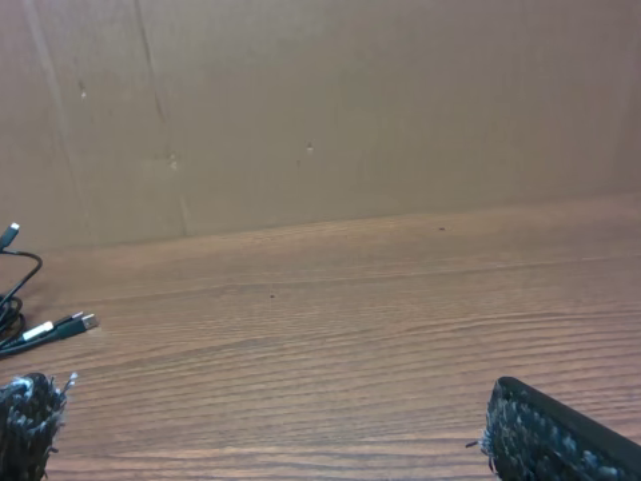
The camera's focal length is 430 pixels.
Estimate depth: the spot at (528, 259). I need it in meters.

0.496

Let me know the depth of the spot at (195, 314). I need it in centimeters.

44.6

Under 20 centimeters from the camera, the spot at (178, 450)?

no

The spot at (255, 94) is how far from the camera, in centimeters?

55.3

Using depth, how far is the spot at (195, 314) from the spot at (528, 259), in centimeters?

36.5

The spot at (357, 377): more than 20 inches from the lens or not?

no

